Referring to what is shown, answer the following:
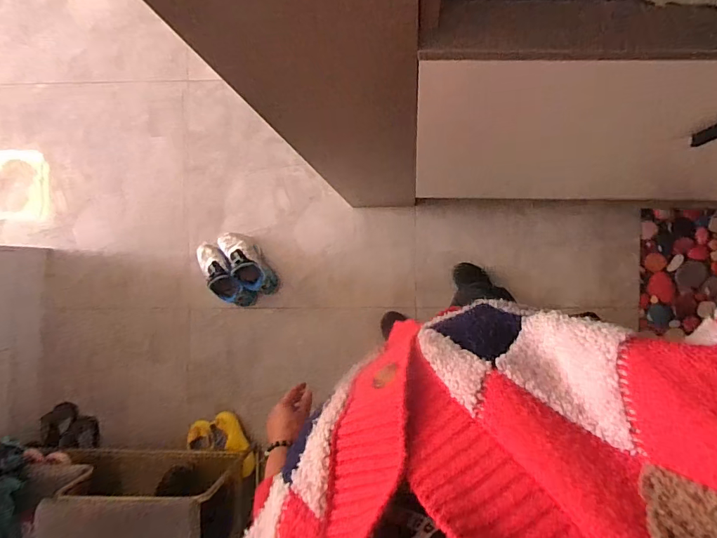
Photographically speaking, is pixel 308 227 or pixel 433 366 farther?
pixel 308 227

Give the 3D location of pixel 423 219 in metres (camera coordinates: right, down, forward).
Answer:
(0.224, -0.168, 1.379)

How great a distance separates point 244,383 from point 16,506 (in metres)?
0.668

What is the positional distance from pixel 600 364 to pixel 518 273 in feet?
4.067

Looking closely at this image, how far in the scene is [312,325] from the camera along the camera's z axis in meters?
1.514

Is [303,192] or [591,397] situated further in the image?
[303,192]

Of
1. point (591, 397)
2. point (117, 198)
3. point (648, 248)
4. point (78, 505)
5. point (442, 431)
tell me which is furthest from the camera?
point (117, 198)

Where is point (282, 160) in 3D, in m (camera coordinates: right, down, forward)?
(-0.263, -0.386, 1.497)

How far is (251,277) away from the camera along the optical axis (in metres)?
1.421

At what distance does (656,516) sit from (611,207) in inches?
53.36

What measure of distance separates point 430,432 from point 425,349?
64 millimetres

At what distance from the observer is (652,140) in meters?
1.127

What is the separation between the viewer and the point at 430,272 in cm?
140.5

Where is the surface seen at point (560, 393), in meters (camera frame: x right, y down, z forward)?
(0.123, 0.076, 0.239)

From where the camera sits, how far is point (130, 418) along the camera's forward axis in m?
1.620

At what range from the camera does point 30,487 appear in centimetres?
130.4

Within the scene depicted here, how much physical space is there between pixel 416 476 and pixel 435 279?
118.9cm

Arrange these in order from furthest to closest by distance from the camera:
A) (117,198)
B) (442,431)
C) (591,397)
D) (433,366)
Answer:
1. (117,198)
2. (433,366)
3. (442,431)
4. (591,397)

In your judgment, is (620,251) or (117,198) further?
(117,198)

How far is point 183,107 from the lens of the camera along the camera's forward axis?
1579mm

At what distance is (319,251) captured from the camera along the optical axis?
146.5 cm

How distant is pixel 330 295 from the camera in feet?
4.895

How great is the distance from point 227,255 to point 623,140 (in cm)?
132.2
